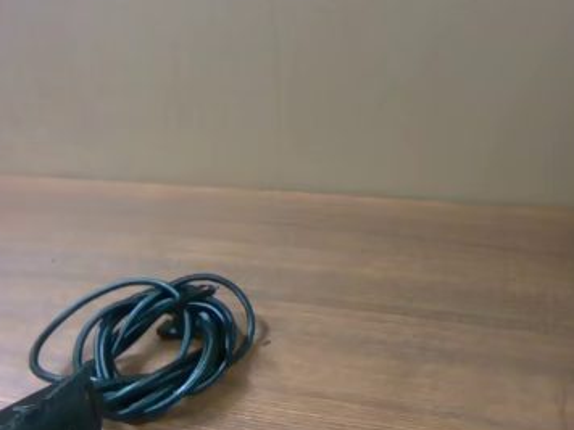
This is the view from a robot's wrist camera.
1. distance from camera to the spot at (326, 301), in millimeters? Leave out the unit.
444
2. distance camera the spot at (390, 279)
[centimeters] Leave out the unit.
46.6
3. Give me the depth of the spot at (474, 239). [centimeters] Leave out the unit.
52.0
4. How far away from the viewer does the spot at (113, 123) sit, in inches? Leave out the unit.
28.0
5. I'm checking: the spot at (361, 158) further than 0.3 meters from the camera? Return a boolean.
true
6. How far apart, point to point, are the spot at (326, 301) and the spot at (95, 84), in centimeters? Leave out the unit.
44.1
